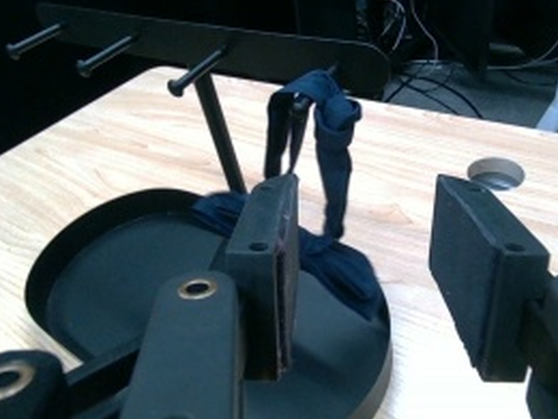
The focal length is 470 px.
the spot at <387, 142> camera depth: 46.8 centimeters.
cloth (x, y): <335, 121>
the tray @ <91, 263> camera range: 41.6 centimeters.
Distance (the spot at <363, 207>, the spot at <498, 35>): 174.3 centimeters.
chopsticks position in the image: Can't see any chopsticks.
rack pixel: <198, 41>
